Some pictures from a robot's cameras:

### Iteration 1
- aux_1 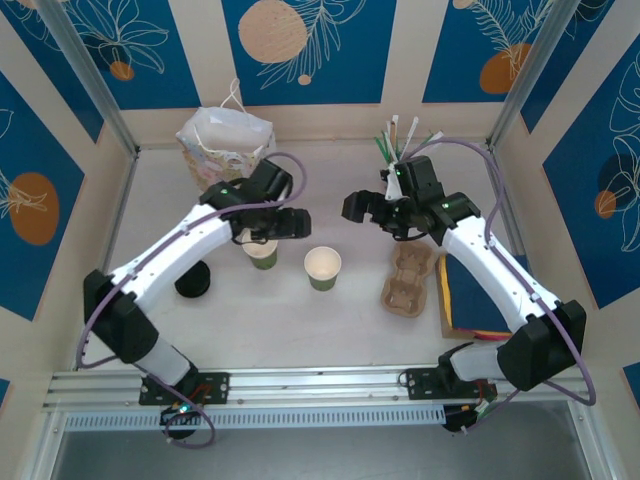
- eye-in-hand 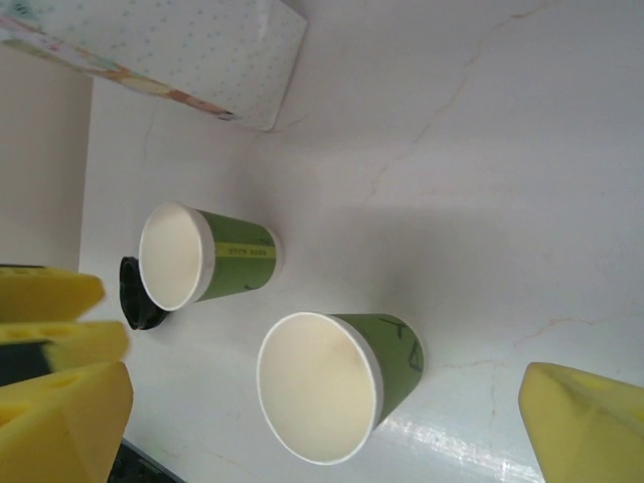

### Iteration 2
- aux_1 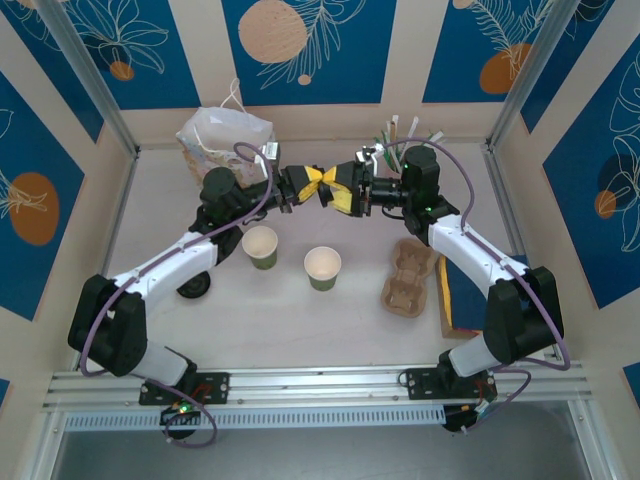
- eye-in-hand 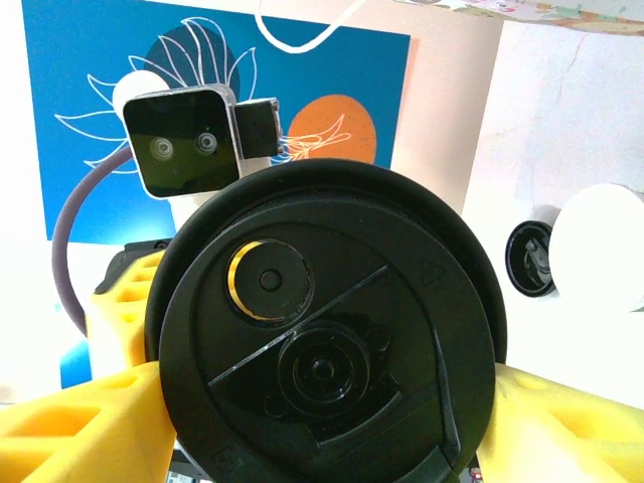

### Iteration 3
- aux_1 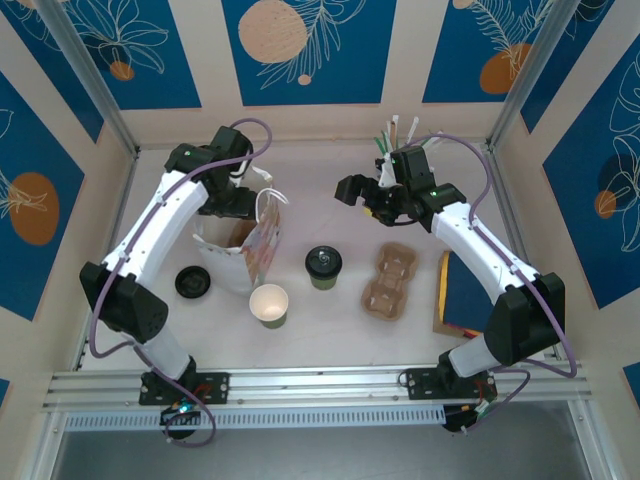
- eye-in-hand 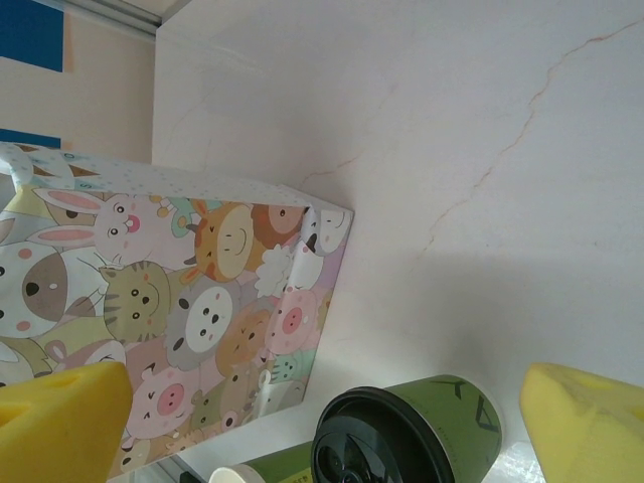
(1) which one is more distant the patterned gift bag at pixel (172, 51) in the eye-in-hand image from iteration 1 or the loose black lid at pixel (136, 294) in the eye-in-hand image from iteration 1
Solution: The loose black lid
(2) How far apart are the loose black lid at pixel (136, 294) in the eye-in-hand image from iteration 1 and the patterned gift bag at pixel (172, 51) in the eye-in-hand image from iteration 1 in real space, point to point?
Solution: 319 mm
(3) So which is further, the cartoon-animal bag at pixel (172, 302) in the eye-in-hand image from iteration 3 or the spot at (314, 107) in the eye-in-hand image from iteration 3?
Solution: The spot at (314, 107) in the eye-in-hand image from iteration 3
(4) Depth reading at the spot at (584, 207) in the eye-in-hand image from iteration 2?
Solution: 277 mm
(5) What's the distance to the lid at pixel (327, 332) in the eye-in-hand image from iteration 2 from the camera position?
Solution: 81 mm
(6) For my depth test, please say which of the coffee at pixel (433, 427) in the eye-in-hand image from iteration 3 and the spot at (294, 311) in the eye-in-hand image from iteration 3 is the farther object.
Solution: The spot at (294, 311) in the eye-in-hand image from iteration 3
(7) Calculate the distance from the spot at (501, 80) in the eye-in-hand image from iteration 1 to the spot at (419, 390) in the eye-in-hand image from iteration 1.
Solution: 238 mm
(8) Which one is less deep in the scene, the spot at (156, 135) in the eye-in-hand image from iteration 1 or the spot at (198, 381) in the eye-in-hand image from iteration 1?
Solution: The spot at (198, 381) in the eye-in-hand image from iteration 1
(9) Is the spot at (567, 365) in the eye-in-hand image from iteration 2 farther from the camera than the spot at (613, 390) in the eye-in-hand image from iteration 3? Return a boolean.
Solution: True
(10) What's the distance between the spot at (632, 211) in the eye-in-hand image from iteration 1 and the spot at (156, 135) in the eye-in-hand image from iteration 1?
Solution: 526 mm
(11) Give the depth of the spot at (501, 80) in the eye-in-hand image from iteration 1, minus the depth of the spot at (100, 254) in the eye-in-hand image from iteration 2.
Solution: -442 mm
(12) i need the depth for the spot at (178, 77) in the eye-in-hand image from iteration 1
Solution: 314 mm
